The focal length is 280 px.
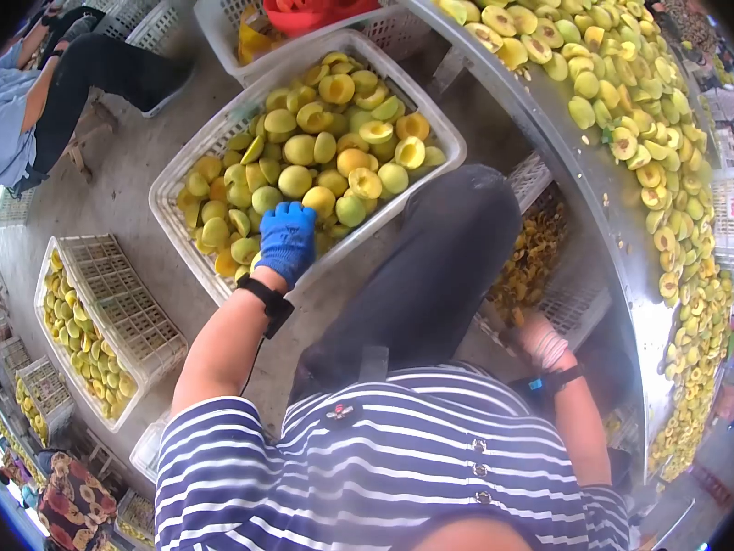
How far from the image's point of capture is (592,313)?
504 millimetres

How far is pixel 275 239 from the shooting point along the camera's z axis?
0.41m

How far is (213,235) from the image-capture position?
0.46m

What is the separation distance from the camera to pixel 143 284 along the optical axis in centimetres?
68.7

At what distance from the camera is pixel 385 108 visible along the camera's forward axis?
1.467 feet

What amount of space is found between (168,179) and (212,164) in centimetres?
9.6

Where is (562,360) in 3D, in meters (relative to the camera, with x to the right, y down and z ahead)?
(0.312, 0.134, 0.355)

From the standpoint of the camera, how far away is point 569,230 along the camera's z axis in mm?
754

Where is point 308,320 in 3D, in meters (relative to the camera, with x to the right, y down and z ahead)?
(-0.161, 0.123, 0.766)

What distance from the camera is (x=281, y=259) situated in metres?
0.39

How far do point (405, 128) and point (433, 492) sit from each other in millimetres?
534

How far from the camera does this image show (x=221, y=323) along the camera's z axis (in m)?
0.29

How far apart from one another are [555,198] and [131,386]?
4.421ft

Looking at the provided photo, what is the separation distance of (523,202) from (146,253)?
1007 mm

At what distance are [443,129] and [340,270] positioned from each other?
0.44 meters

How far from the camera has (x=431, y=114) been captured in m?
0.44

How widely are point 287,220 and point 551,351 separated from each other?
1.533 ft

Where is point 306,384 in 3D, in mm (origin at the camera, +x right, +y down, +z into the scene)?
(-86, 154, 374)
